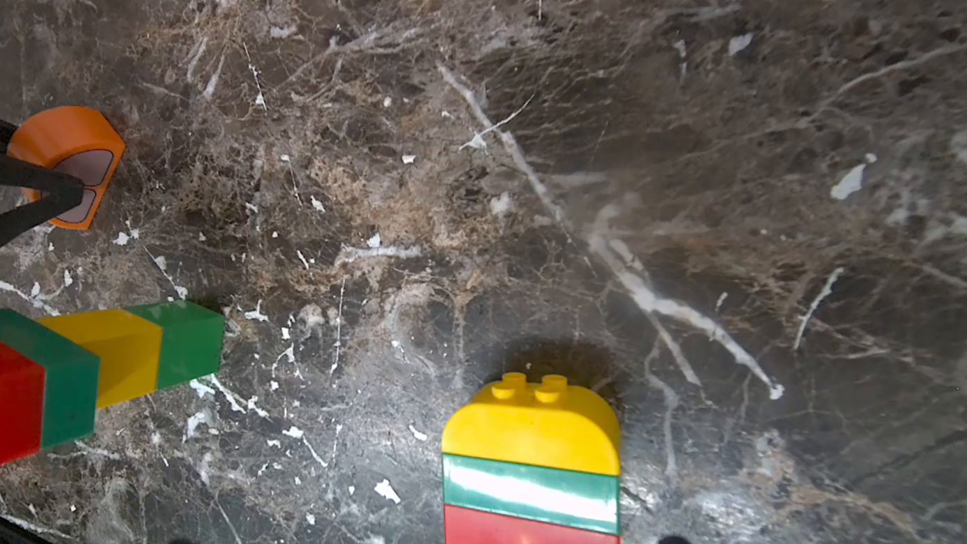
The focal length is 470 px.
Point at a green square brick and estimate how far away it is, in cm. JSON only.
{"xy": [68, 364], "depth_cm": 17.7}
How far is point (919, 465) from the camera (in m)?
0.148
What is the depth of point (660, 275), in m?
0.173
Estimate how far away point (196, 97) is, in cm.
25.5
